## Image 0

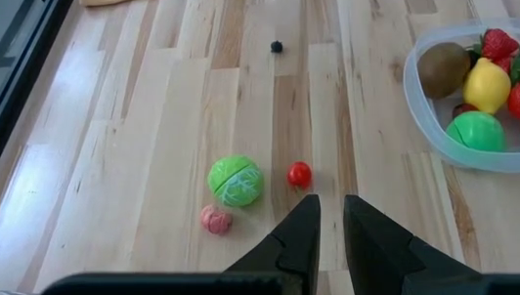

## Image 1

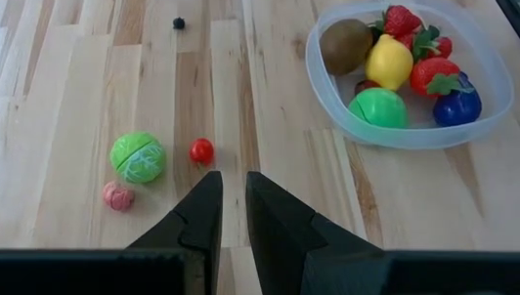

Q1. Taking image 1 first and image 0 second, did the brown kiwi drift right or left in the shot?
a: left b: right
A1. b: right

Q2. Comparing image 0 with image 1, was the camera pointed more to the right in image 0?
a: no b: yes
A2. a: no

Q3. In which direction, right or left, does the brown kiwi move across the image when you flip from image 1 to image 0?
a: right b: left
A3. a: right

